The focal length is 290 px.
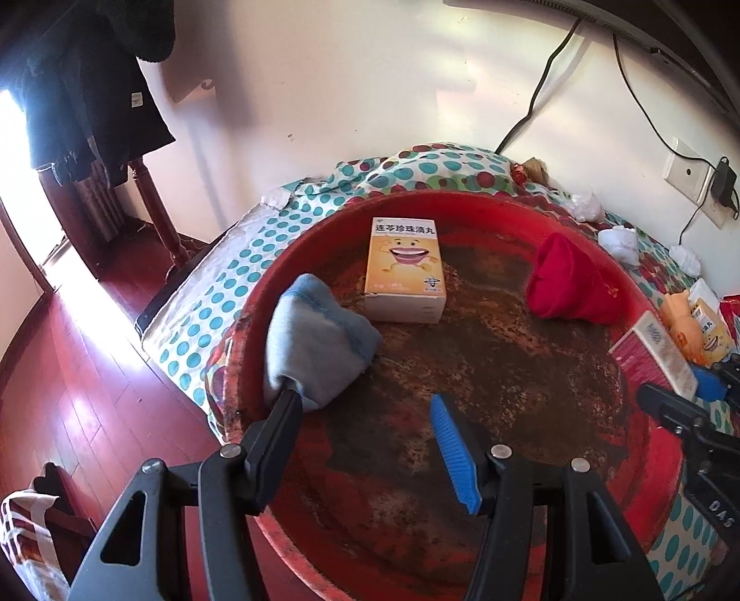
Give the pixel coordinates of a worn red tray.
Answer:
[657, 461]

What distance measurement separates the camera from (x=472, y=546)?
10.3cm

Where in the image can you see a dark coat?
(92, 91)

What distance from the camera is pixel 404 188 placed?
0.316 meters

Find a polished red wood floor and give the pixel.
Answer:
(77, 370)

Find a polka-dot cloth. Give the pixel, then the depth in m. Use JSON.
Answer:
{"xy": [415, 170], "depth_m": 0.319}

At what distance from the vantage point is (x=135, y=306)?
1053 mm

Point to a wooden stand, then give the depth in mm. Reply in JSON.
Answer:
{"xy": [156, 217], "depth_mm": 695}

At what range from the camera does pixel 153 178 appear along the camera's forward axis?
0.971 metres

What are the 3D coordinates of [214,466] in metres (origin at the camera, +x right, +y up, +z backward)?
(-0.041, -0.040, -0.062)

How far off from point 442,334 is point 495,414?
2.54 inches

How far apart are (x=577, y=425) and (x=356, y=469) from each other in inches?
5.67

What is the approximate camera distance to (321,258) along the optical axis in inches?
8.22

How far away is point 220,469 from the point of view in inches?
2.41

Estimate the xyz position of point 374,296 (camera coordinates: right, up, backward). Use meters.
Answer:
(0.006, 0.014, -0.173)

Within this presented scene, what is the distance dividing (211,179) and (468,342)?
0.987m

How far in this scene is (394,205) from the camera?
23.2 cm

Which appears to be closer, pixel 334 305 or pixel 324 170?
pixel 334 305

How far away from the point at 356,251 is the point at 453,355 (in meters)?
0.117

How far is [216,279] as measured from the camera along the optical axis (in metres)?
0.450

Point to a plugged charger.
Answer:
(724, 182)

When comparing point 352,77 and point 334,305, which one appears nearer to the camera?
point 334,305

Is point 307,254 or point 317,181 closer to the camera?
point 307,254
